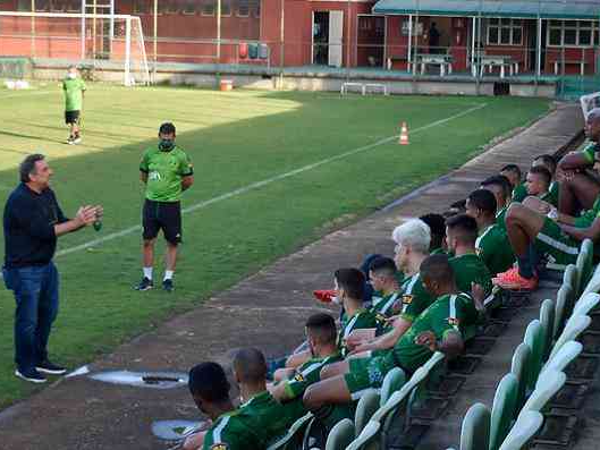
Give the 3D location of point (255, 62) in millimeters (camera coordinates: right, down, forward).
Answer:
(-1838, -6740, 56700)

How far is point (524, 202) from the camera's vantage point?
40.0 feet

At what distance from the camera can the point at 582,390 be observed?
7.83 m

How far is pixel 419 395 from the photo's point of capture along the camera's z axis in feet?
26.7

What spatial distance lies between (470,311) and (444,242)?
256 cm

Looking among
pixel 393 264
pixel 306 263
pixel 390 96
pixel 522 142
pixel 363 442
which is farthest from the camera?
pixel 390 96

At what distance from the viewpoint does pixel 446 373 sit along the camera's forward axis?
30.0 ft

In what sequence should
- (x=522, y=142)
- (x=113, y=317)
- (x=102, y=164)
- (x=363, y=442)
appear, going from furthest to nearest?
(x=522, y=142), (x=102, y=164), (x=113, y=317), (x=363, y=442)

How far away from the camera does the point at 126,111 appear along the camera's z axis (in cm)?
4022

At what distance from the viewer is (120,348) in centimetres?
1224

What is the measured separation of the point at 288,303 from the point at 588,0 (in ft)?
140

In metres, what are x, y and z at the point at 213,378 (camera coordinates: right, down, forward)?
(-0.49, 0.88, 7.84)

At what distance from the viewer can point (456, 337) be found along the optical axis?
8596mm

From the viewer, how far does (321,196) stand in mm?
23373

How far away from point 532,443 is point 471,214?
5.20 meters

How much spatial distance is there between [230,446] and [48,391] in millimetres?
3743

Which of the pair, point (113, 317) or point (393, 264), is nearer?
point (393, 264)

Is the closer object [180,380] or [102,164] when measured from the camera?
[180,380]

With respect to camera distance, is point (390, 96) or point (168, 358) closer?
point (168, 358)

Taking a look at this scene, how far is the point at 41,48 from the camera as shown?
189 ft

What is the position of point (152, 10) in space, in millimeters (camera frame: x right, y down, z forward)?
(-6431, -9350, 59541)

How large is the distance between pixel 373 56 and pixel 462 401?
5139 centimetres

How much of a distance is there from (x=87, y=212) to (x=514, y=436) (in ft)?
20.1
